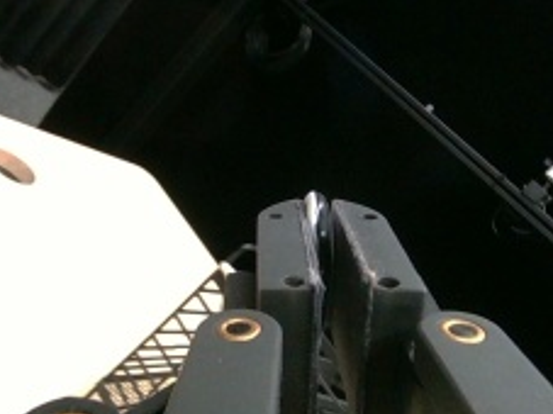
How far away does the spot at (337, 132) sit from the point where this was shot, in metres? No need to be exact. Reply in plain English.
The estimated depth of the spot at (337, 132) from the camera is 1.49 metres.
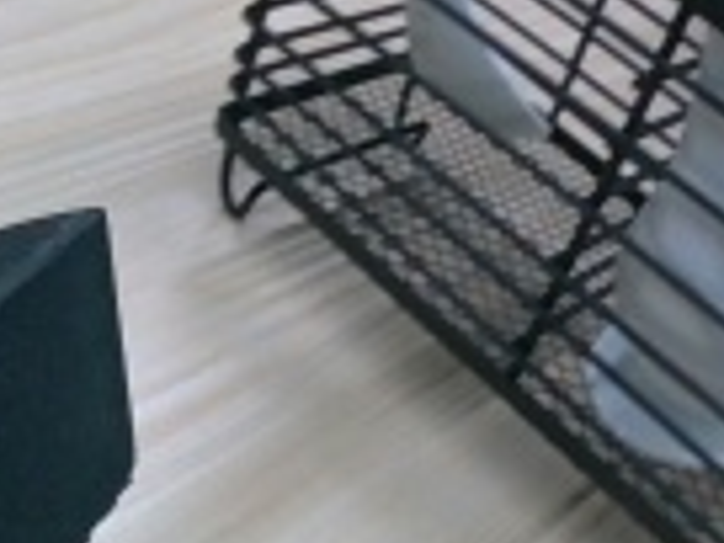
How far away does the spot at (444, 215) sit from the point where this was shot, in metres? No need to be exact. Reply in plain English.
The estimated depth of the spot at (444, 215) from the camera is 0.32 metres.
